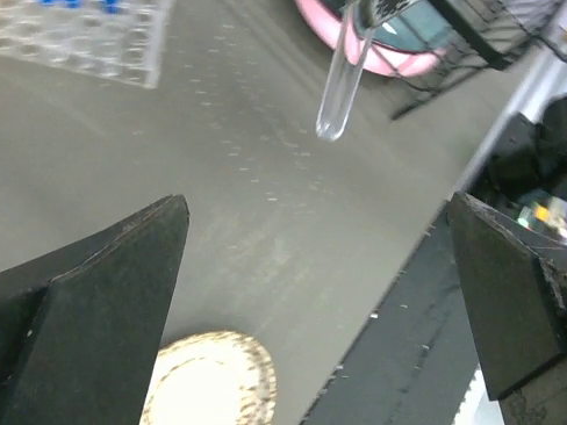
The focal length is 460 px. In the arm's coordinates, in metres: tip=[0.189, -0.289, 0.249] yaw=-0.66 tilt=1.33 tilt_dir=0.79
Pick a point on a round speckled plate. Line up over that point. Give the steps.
Round speckled plate: at (212, 379)
Going straight down, the gripper lands at: (190, 290)
Gap right in the image ≈ 0.022 m
Gap up in the image ≈ -0.060 m
Image right, in the arm's axes = (cos(yaw), sin(yaw)) = (cos(-0.66), sin(-0.66)) = (0.790, -0.613)
Image up, in the arm's axes = (-sin(yaw), cos(yaw)) = (0.613, 0.790)
Move = gap right · image right + gap up · image up = 0.022 · (0.790, -0.613) + (-0.060) · (0.613, 0.790) = (-0.019, -0.061) m
Goal = tip + move = (0.189, -0.289) + (-0.019, -0.061) = (0.170, -0.350) m
Length of the move = √((-0.019)² + (-0.061)²) = 0.064 m
Lined up before moving (within 0.02 m)? 0.064 ≥ 0.02, so no
